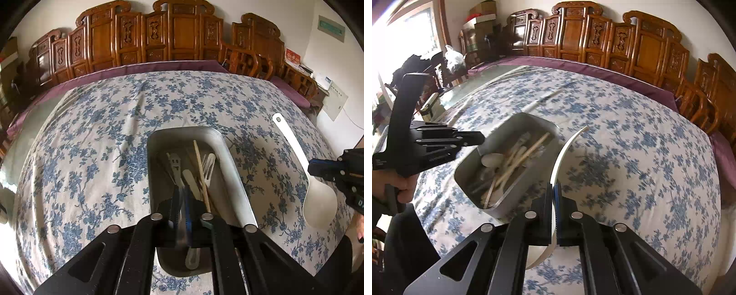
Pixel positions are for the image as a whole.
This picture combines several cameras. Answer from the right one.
| more distant: the surface at (505, 138) or the surface at (451, 214) | surface at (505, 138) |
| estimated depth of the surface at (555, 54) (millimeters) | 1160 |
| the surface at (560, 148) distance from lens (millimeters) | 306 |
